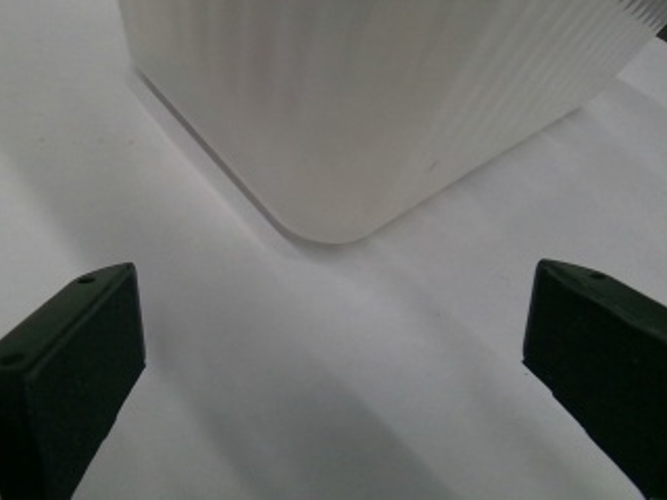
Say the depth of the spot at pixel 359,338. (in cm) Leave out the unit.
14.1
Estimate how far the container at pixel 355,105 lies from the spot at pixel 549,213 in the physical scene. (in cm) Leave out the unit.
13.8
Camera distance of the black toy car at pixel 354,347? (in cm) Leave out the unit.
no black toy car in view
